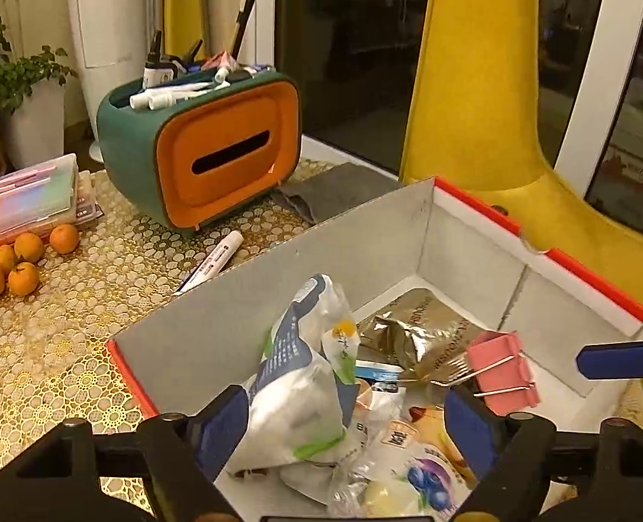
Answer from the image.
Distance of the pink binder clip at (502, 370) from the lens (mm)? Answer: 249 millimetres
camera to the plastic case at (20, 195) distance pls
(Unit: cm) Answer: 44 centimetres
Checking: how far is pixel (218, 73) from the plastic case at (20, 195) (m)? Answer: 0.28 metres
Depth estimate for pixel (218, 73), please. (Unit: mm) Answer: 449 millimetres
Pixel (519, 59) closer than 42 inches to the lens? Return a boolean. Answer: True
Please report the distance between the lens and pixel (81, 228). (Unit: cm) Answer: 48 centimetres
